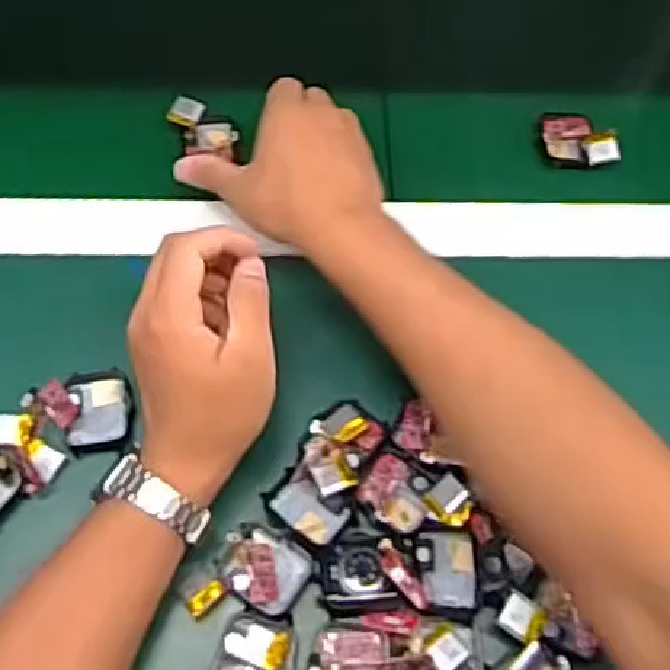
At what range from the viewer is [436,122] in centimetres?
61.4

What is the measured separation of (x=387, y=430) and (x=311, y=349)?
0.070 metres

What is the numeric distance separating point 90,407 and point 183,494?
0.323 feet

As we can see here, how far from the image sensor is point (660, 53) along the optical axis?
0.980m

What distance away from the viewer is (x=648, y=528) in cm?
37.5

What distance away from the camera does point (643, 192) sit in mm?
591

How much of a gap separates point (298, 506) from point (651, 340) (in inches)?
10.18

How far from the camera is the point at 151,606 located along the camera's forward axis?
1.462ft

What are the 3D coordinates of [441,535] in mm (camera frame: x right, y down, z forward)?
(54, 101, 470)

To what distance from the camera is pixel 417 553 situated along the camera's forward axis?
472 millimetres

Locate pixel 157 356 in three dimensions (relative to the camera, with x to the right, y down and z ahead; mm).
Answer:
(-86, 10, 436)

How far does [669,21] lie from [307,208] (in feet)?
2.146

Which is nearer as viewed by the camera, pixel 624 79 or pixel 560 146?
pixel 560 146

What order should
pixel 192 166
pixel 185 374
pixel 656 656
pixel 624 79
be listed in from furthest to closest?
pixel 624 79 > pixel 192 166 > pixel 185 374 > pixel 656 656

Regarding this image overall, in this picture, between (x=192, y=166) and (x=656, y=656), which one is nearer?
(x=656, y=656)

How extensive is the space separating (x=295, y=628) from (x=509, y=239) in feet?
0.941

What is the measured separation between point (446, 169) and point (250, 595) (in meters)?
0.305

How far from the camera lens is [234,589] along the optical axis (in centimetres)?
46.7

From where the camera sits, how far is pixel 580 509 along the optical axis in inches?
15.40

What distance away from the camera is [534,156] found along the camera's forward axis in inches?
23.69

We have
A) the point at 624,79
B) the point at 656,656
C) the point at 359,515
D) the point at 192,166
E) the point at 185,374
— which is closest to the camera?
the point at 656,656

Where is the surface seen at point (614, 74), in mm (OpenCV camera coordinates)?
(299, -278, 940)
